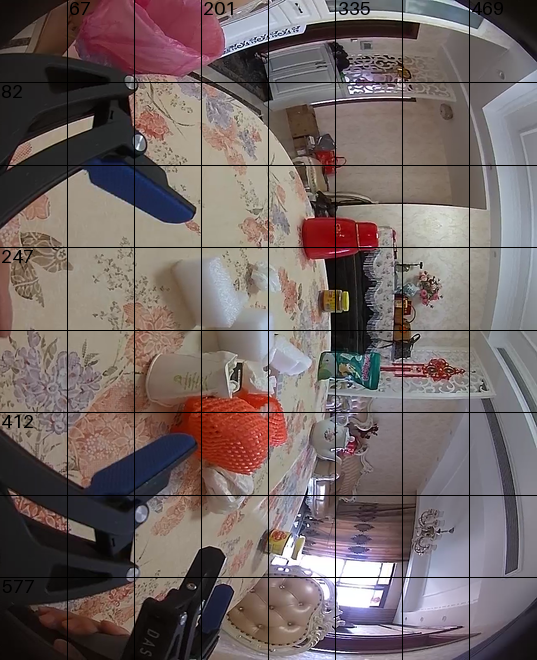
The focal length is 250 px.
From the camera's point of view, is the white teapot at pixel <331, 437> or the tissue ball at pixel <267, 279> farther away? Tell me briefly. Farther: the white teapot
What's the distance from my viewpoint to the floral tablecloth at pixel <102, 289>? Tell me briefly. Its depth is about 18.7 centimeters.
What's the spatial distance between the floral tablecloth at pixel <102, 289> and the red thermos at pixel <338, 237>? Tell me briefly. 68.2 centimeters
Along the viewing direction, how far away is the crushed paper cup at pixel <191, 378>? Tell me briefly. Depth: 22.7 centimeters.
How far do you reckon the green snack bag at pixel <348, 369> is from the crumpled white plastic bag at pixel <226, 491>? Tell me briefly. The distance is about 73.8 centimeters.
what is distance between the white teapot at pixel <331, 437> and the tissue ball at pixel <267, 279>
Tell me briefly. About 70.0 centimeters, straight-line.
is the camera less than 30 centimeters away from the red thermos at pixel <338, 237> No.
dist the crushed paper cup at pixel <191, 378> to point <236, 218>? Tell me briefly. It's about 28.1 centimeters.
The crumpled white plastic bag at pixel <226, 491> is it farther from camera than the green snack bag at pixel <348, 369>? No.
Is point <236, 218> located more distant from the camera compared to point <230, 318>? Yes.
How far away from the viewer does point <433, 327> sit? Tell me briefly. Estimated at 269.7 centimeters.
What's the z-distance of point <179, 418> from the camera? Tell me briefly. Its depth is about 28.0 centimeters.
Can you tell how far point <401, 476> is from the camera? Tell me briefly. Its depth is about 404.9 centimeters.
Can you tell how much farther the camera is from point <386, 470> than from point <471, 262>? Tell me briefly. Estimated 193.0 centimeters.
